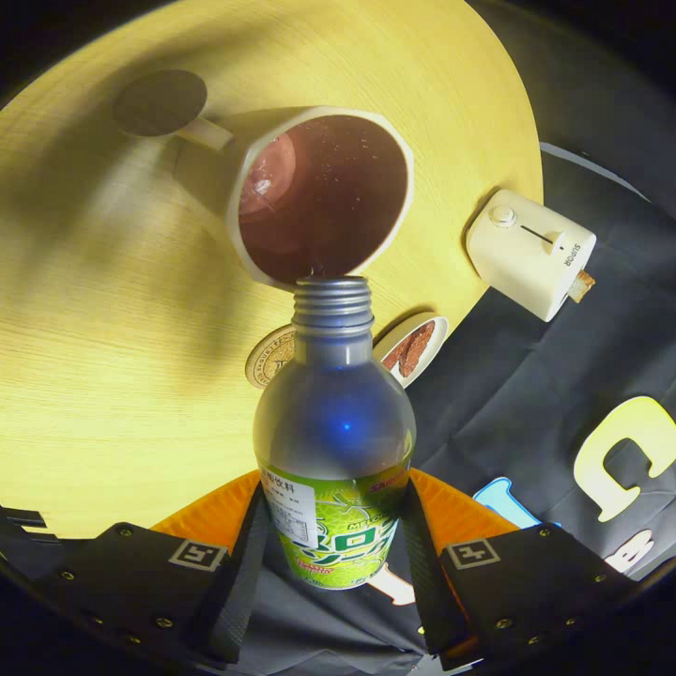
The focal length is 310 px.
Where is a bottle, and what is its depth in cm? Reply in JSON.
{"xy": [334, 423], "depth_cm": 9.3}
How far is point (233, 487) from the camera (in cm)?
12.0
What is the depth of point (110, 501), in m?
0.340
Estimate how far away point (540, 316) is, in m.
0.424
